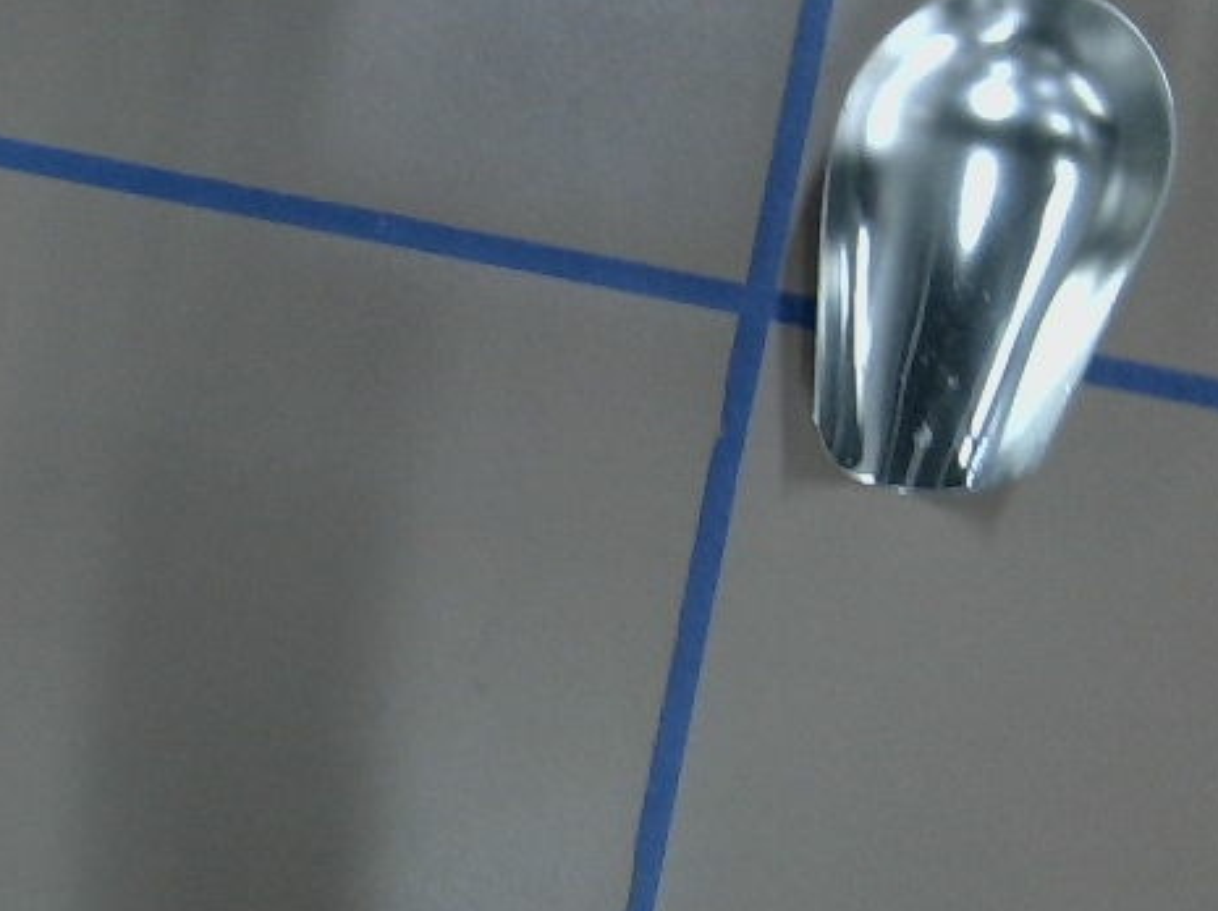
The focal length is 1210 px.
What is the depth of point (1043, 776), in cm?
38.3
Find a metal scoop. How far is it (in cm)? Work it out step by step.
Location: (999, 160)
Edges: (846, 100), (1143, 244)
Size in pixels = sqrt((1143 - 846)**2 + (244 - 100)**2) = 330 px
Actual size ~ 9.5 cm
Depth = focal length * actual size / size in pixels = 1210 * 9.5 / 330 = 34.8 cm
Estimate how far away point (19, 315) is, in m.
0.394
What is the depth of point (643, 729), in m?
0.387
